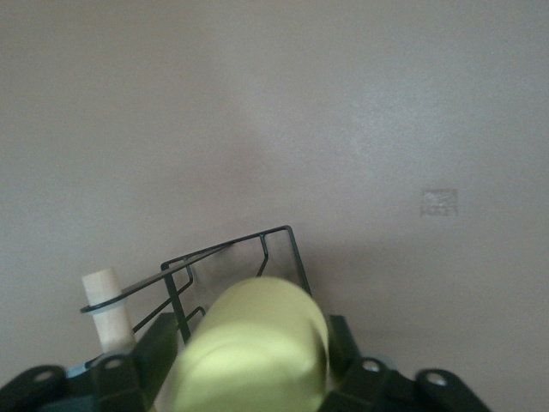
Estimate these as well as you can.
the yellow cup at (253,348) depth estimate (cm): 12.0
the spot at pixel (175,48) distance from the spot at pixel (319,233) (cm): 22.7
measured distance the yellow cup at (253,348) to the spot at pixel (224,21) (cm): 30.2
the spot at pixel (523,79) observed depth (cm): 26.9
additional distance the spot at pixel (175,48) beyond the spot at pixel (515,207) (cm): 5.0
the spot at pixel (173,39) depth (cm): 32.3
